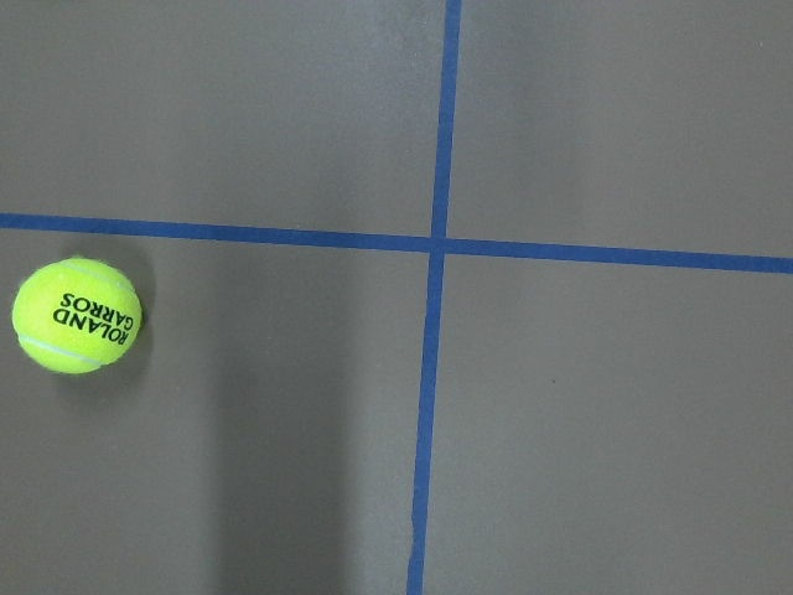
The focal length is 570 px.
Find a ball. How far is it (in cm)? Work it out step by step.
Location: (76, 316)
Opposite edges: (59, 261), (95, 369)
Span in the image = √((95 - 59)² + (369 - 261)²) = 114 px
Physical span ≈ 6.7 cm
Distance from the camera = focal length · physical span / span in the image = 570 · 6.7 / 114 = 33.5 cm
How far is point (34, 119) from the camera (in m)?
0.387
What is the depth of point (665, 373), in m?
0.377
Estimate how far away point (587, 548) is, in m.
0.377
